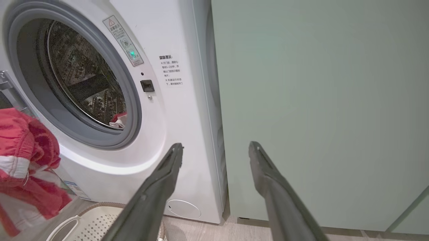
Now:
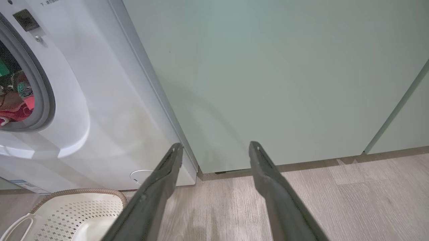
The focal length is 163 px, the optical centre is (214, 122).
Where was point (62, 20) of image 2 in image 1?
[176, 94]
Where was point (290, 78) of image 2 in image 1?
[327, 157]
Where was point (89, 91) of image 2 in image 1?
[171, 136]
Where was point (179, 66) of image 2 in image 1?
[242, 134]
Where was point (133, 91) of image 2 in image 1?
[202, 143]
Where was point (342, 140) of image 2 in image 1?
[368, 215]
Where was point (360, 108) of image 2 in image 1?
[386, 190]
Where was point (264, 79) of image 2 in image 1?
[305, 154]
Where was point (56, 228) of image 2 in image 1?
[91, 234]
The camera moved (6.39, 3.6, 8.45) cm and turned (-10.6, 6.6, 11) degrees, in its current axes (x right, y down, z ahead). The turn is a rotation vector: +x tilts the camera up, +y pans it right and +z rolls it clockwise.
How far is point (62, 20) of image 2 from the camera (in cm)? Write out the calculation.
In image 1: (176, 94)
Lens distortion: too large to triangulate
Depth by eye ≈ 17.4 cm
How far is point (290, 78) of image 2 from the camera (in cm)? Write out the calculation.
In image 1: (327, 157)
Lens distortion: small
Corrected for the turn = (327, 157) rotated by (10.6, -6.6, -11) degrees = (302, 107)
Parallax in y = 107 - 78 = 29 px
Pixels from centre = 107 - 122 = -15 px
Depth = (focal length * move down - pixels from centre * move ahead) / parallax = (163 * 3.6 - (-15) * 8.45) / 29 = (586.8 - (-126.75)) / 29 = 713.55 / 29 = 24.6 cm
